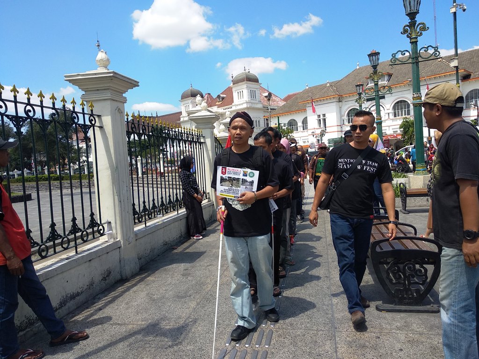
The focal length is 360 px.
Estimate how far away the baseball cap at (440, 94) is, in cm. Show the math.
Edge pixels: (424, 94), (464, 99)
True size ≈ 21.9 cm
Size in pixels = √((464 - 424)² + (99 - 94)²) = 40 px
Distance = focal length · true size / size in pixels = 360 · 21.9 / 40 = 197.1 cm
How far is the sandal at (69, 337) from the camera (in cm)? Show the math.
Edge pixels: (49, 342), (88, 334)
True size ≈ 32.8 cm
Size in pixels = √((88 - 49)² + (342 - 334)²) = 40 px
Distance = focal length · true size / size in pixels = 360 · 32.8 / 40 = 295.2 cm
